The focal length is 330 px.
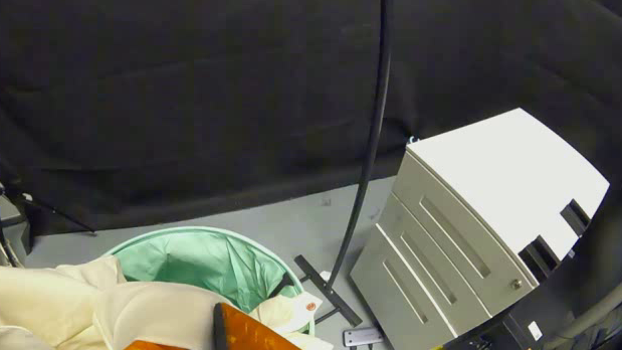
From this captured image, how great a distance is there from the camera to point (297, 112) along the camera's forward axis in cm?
104.1

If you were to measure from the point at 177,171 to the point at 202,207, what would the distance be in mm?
218

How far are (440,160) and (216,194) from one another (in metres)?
0.82

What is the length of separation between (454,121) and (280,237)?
1064mm

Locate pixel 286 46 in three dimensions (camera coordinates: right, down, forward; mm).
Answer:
(-48, -415, 864)

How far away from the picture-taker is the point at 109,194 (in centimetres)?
96.1

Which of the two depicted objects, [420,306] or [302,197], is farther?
[302,197]

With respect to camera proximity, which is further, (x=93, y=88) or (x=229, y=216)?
(x=229, y=216)

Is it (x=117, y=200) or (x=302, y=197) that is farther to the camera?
(x=302, y=197)

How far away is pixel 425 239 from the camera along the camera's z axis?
0.67 metres

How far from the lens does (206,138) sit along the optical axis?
96.0cm

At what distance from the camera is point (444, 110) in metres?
1.40

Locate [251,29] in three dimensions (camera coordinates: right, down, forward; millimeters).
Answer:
(-135, -444, 780)

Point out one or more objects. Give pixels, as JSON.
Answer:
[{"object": "hamper", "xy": [204, 260]}, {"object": "white cabinet", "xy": [485, 220]}]

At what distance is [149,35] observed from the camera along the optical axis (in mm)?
665

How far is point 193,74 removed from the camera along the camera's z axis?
0.80 m

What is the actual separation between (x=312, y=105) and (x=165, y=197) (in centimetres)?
63.6

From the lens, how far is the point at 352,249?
1.18 metres
